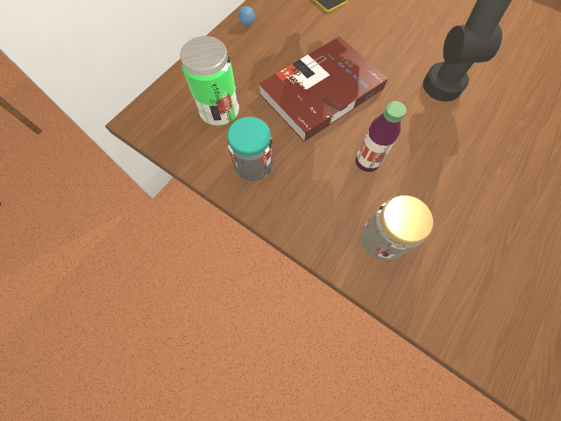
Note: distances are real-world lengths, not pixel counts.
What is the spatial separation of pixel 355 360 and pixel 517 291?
2.283ft

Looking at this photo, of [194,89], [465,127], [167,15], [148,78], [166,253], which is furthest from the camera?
[166,253]

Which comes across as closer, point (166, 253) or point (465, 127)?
point (465, 127)

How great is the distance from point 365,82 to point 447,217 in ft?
1.054

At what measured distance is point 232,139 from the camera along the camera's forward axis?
0.482m

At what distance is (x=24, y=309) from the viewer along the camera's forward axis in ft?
3.633

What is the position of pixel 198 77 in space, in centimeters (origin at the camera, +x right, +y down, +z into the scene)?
(-13.8, -22.3, 49.3)

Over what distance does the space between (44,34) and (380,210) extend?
77.4cm

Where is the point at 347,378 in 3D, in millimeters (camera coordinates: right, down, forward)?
(236, 590, 1030)

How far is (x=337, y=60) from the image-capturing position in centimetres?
64.0

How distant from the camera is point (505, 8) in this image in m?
0.482

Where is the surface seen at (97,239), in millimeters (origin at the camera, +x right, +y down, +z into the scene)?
(-752, 121, 1205)

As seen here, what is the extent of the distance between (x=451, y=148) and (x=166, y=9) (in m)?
0.835

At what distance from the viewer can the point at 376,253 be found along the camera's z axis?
1.596 feet

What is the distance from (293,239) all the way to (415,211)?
8.14 inches

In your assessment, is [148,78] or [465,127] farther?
[148,78]

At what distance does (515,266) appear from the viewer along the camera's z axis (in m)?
0.512

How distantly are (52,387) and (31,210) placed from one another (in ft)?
2.335

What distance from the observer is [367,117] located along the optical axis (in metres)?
0.624

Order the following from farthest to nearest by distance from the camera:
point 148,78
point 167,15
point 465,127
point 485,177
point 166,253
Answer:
point 166,253 > point 148,78 > point 167,15 > point 465,127 > point 485,177

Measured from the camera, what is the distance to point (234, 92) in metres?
0.565

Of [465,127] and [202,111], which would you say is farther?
[465,127]

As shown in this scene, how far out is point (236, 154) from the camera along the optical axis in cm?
49.2
